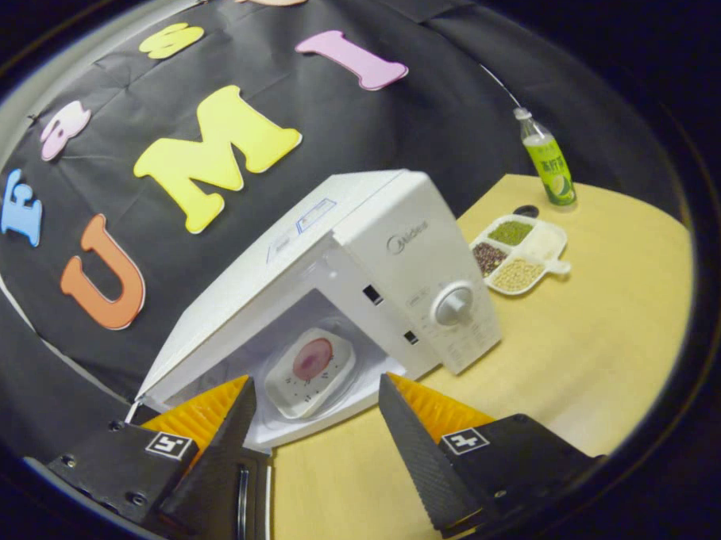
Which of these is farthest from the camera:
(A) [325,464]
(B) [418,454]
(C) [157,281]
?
(C) [157,281]

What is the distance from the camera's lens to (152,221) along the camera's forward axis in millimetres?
457

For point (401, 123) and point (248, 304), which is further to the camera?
point (401, 123)

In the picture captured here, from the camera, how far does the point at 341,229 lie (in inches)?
7.45

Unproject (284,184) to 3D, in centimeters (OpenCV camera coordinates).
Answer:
(-16.6, -22.7, 53.4)

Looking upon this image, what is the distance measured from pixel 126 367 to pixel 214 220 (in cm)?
66.5

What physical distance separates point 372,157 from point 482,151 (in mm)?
366

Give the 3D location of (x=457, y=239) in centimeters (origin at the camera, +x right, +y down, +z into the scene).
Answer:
(8.3, -2.9, 20.2)

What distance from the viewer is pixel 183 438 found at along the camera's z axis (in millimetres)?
52

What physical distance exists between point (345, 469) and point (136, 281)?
672 millimetres

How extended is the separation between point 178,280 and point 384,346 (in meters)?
0.55

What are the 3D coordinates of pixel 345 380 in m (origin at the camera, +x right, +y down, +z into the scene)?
(-0.016, 0.175, 0.326)

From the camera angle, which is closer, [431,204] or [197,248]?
[431,204]

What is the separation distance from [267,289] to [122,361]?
2.699 feet

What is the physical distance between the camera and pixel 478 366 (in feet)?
0.93

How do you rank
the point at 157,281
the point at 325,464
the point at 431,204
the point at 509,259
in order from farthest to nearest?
1. the point at 157,281
2. the point at 509,259
3. the point at 325,464
4. the point at 431,204

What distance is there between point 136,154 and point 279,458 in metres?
0.84

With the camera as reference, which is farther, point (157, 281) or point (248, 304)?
point (157, 281)

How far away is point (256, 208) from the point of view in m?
0.54

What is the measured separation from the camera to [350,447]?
270 millimetres

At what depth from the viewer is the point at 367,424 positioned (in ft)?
0.97

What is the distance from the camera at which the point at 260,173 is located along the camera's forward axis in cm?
51.2

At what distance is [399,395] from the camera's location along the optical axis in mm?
112
